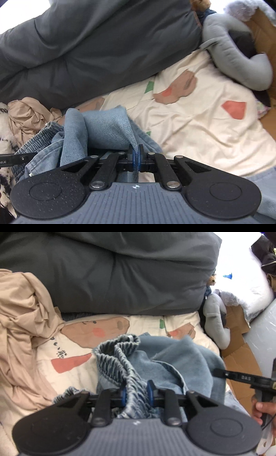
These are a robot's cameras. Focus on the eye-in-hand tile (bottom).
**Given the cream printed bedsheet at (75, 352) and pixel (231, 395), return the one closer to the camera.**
Going with the cream printed bedsheet at (75, 352).

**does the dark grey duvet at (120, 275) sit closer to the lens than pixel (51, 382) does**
no

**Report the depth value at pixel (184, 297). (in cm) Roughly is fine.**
The depth is 44 centimetres.

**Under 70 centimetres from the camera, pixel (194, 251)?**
yes

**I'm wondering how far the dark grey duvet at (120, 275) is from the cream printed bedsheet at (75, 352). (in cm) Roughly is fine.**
About 23 centimetres.

